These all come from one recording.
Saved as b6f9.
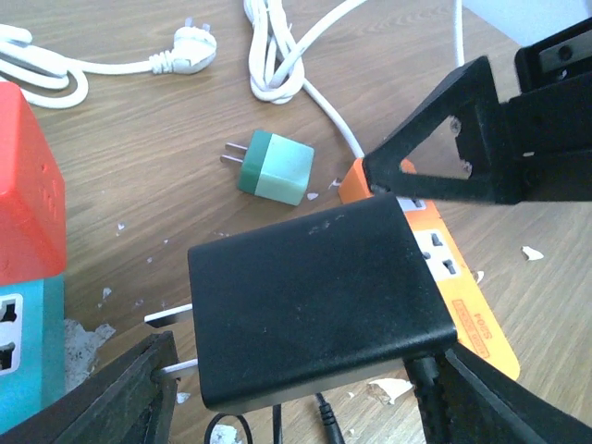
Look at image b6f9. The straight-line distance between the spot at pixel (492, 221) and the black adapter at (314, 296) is 277 mm.
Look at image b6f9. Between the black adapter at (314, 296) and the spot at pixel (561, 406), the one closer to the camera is the black adapter at (314, 296).
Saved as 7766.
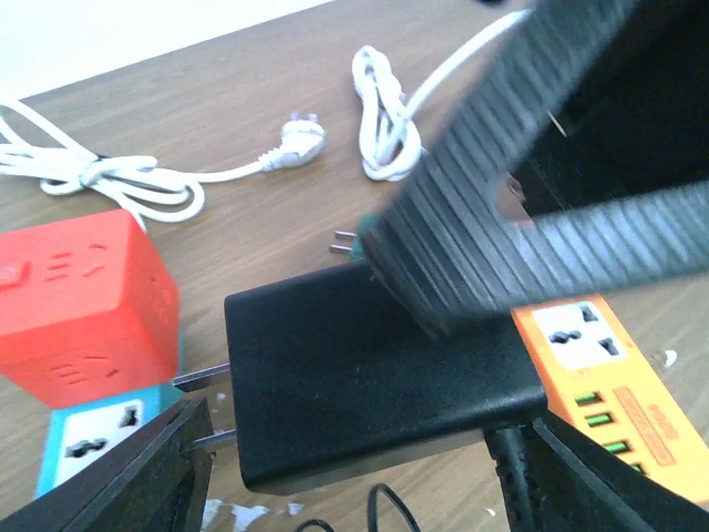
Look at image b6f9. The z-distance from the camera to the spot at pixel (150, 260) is 210 mm.
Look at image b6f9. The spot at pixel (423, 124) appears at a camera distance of 140 mm.
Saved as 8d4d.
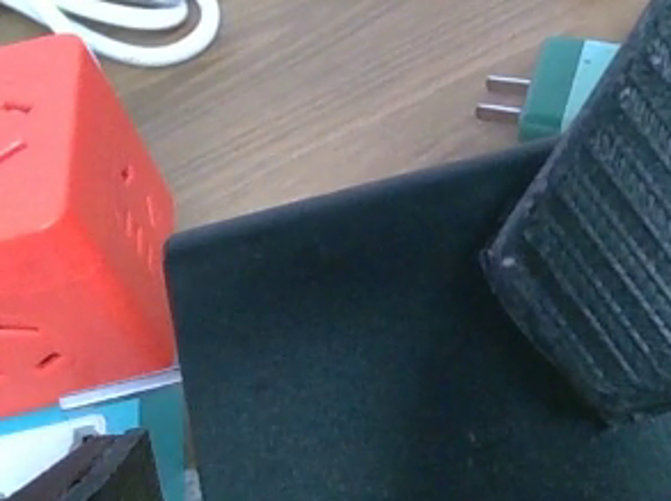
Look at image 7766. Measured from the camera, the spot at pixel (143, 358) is 184 mm away.
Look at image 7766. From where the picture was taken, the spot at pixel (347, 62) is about 470 mm away.
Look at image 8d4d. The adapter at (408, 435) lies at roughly 67 mm from the camera.
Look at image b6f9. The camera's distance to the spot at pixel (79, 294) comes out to 191 mm.
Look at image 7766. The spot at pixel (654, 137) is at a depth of 99 mm.
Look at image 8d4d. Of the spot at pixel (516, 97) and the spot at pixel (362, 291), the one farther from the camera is the spot at pixel (516, 97).
